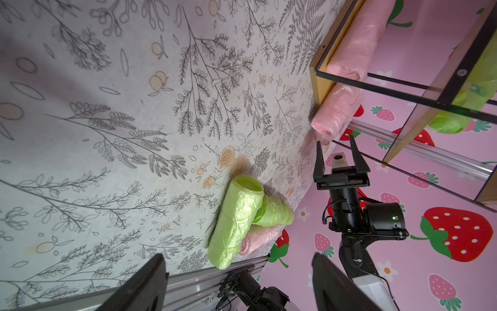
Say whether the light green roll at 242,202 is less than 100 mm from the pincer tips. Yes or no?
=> no
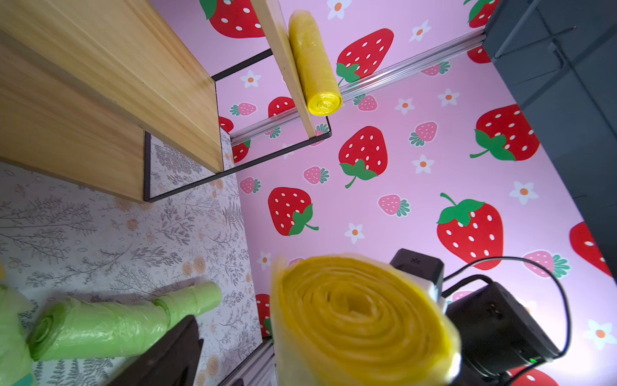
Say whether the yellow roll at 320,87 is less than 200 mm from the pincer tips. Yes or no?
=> no
